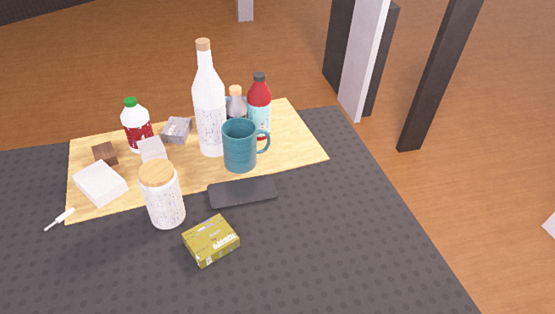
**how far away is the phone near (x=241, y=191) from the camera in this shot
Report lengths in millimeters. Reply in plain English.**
Judging by eye, the phone near (x=241, y=191) is 815 mm from the camera.

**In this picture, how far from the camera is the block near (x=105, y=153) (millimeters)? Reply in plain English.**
From the lens, the block near (x=105, y=153) is about 861 mm away.

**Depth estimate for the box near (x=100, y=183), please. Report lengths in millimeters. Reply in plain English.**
The box near (x=100, y=183) sits 781 mm from the camera.

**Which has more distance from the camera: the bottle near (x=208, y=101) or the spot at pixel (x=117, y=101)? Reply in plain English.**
Between the spot at pixel (x=117, y=101) and the bottle near (x=208, y=101), the one lying at greater depth is the spot at pixel (x=117, y=101).

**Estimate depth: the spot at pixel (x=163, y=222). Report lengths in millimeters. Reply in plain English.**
The distance between the lens and the spot at pixel (x=163, y=222) is 716 mm.

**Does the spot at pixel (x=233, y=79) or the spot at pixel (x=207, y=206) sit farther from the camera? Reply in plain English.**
Between the spot at pixel (x=207, y=206) and the spot at pixel (x=233, y=79), the one that lies farther from the camera is the spot at pixel (x=233, y=79).

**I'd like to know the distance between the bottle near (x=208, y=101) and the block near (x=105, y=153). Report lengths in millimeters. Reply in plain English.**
A string stretched from the bottle near (x=208, y=101) to the block near (x=105, y=153) would measure 310 mm.

